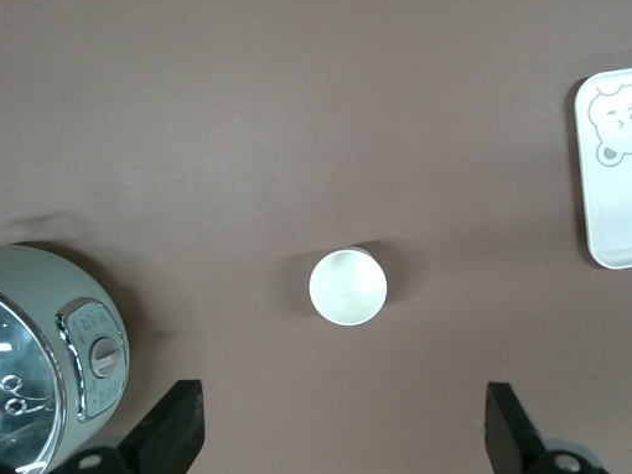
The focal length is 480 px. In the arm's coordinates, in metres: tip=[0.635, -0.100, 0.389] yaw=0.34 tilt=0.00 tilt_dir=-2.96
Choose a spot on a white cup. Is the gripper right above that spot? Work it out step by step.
White cup: pixel (347, 280)
Where the gripper would land: (365, 262)
Offset right in the image ≈ -0.018 m
Offset up in the image ≈ -0.018 m
Image right, in the arm's axes = (cos(yaw), sin(yaw)) = (cos(0.34), sin(0.34)) = (0.943, 0.333)
Image up, in the arm's axes = (-sin(yaw), cos(yaw)) = (-0.333, 0.943)
Move = offset right · image right + offset up · image up = -0.018 · (0.943, 0.333) + (-0.018) · (-0.333, 0.943) = (-0.011, -0.023) m
Target = tip + move = (0.635, -0.100) + (-0.011, -0.023) = (0.624, -0.123) m
Distance to move = √((-0.011)² + (-0.023)²) = 0.025 m
Lined up (within 0.02 m)? 0.025 ≥ 0.02, so no
